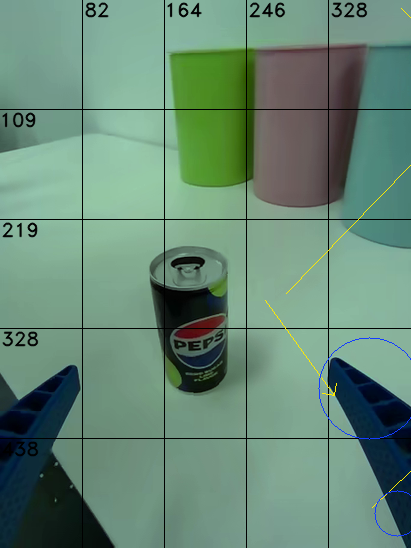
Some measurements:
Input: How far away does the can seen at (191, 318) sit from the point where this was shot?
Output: ~21.7 cm.
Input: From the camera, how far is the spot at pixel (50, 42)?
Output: ~105.7 cm.
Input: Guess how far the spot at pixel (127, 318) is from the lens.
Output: ~33.5 cm.
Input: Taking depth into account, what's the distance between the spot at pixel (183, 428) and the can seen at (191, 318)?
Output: ~8.2 cm.
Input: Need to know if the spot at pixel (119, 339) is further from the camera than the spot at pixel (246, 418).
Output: Yep.
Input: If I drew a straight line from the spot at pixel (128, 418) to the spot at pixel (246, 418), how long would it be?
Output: ~8.5 cm.
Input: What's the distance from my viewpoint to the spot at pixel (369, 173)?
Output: ~41.7 cm.
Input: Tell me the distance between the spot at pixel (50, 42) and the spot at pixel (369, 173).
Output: ~112.5 cm.
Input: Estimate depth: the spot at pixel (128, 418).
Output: ~24.4 cm.
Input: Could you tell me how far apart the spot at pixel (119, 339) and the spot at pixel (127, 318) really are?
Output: ~2.8 cm.
